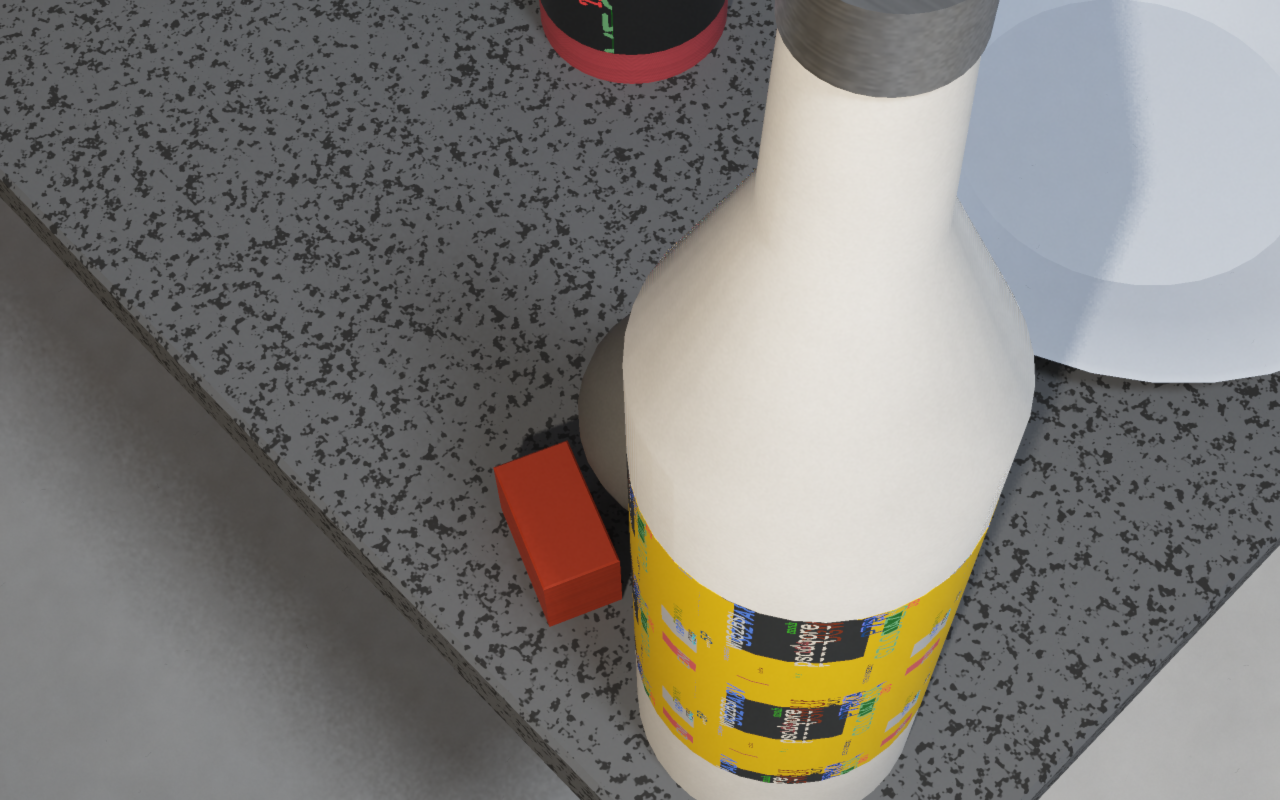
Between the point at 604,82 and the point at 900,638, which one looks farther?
the point at 604,82

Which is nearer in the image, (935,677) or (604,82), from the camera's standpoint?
(935,677)

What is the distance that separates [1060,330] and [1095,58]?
0.370ft

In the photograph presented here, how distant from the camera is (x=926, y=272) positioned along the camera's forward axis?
0.29 metres

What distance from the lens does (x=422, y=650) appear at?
122.4 cm

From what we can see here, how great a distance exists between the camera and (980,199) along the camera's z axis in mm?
570

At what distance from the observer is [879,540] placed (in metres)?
0.32

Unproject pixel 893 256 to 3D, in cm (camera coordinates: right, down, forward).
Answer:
(3.9, -2.2, 27.7)

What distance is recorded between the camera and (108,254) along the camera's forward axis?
0.57 metres

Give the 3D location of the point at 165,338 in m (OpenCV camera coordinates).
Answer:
(-0.145, -0.019, 0.555)

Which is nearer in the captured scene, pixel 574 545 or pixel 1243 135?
pixel 574 545

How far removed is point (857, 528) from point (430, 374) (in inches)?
10.05

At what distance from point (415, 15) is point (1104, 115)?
0.754ft

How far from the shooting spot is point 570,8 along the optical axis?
57.5 cm

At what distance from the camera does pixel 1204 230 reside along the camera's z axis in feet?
1.85

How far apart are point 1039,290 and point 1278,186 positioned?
91mm

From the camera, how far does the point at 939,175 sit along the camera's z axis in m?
0.26
